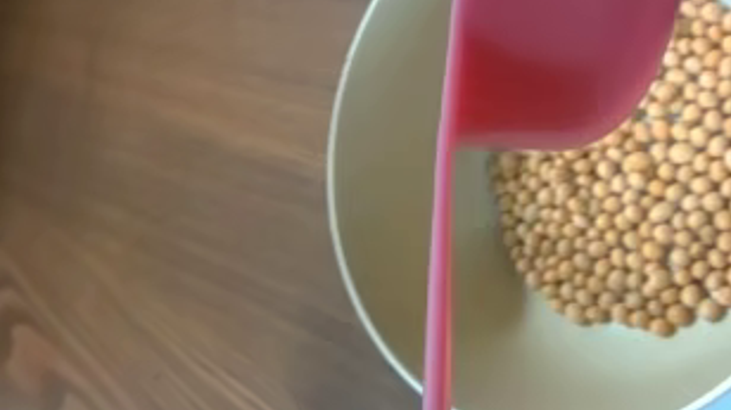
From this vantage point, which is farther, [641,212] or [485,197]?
[485,197]

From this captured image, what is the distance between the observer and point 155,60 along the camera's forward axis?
58.8cm

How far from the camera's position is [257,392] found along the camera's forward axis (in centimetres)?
45.6

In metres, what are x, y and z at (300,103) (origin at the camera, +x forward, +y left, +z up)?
(0.456, 0.037, 0.060)

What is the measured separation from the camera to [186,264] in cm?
52.7

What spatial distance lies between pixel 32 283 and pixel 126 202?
0.179 m

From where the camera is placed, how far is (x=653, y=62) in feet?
0.374

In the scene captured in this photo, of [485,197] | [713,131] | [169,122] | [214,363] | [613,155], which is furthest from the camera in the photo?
[169,122]

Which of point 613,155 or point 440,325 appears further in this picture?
point 613,155

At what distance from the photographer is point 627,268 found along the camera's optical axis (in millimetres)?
246

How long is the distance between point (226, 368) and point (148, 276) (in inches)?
4.66

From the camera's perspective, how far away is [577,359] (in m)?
0.245

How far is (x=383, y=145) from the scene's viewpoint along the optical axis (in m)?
0.278

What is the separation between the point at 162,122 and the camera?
1.876 ft

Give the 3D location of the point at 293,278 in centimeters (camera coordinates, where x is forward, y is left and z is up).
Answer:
(44.2, 3.9, -4.2)

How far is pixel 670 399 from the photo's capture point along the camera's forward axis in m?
0.188

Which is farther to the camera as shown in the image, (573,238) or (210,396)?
(210,396)

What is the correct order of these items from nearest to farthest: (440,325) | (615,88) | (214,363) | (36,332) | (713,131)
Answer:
1. (440,325)
2. (615,88)
3. (713,131)
4. (214,363)
5. (36,332)

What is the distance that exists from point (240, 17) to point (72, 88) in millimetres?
253

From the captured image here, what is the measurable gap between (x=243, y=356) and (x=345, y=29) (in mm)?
202

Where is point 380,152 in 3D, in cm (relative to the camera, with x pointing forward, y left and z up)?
(27.7, -0.6, 1.9)

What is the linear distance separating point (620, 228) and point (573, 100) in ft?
0.479

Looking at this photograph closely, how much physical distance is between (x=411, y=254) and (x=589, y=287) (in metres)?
0.063
